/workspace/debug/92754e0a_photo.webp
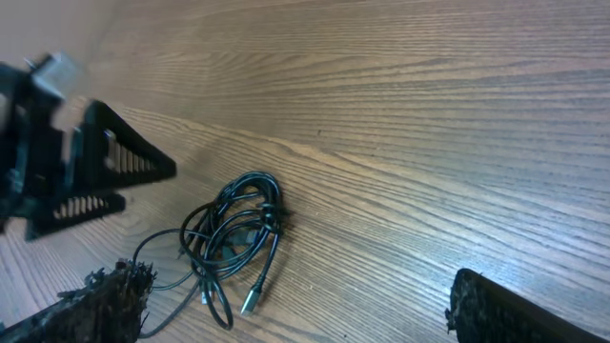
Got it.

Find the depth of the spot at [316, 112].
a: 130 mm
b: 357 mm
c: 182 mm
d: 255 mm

b

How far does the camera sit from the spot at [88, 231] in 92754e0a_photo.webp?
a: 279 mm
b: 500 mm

b

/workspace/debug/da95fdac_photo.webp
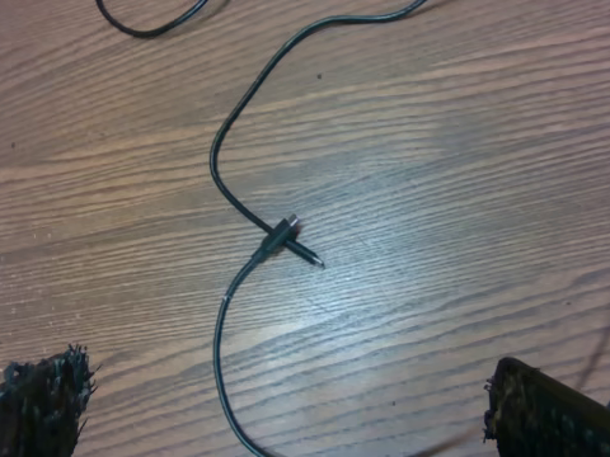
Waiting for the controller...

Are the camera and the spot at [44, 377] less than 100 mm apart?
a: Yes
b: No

a

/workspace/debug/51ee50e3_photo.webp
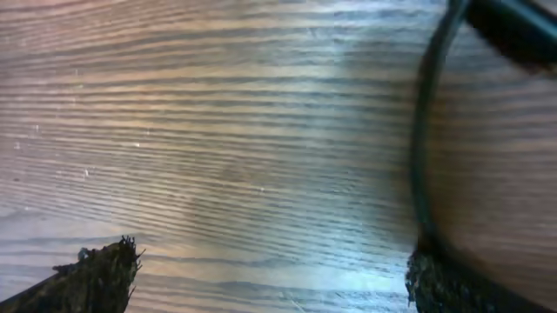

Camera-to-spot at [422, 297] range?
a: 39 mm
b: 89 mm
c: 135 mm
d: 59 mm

b

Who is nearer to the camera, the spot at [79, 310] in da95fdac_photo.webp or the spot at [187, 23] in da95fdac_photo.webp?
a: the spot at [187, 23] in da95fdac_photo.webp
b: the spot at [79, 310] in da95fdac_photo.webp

b

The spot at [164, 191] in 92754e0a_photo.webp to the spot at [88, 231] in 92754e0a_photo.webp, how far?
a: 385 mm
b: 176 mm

b

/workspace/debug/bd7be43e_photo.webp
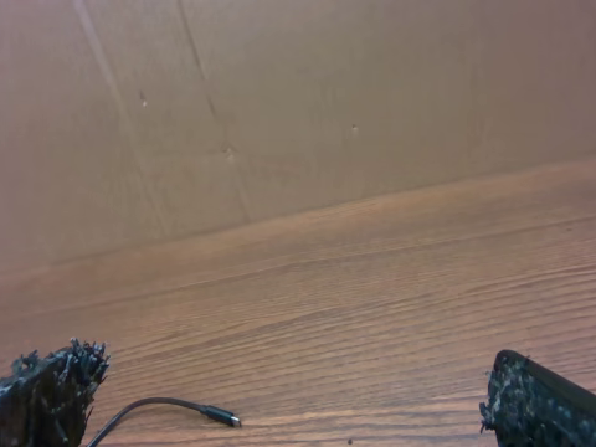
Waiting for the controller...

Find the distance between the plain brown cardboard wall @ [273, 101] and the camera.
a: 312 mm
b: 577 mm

b

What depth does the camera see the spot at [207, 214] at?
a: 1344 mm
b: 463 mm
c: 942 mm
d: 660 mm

d

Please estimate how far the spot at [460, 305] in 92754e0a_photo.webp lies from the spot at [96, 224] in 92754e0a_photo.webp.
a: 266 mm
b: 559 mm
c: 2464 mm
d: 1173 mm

b

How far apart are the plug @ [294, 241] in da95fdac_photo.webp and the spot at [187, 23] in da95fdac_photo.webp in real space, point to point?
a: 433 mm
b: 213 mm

b

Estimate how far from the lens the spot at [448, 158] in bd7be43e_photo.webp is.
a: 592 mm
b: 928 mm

a

